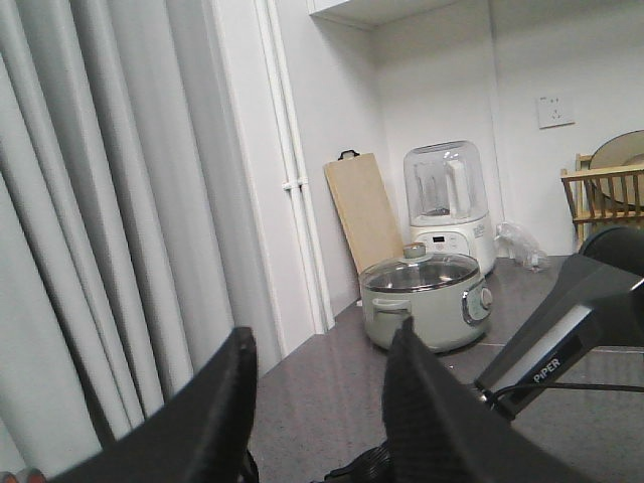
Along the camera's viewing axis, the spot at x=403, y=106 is 1513 mm out.
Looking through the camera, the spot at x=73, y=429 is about 661 mm away.
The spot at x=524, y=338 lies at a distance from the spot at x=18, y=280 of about 573 mm.
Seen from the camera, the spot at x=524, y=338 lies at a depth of 377 mm.
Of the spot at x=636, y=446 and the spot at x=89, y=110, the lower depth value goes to the spot at x=636, y=446.
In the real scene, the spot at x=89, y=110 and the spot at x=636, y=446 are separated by 827 mm, point to point.
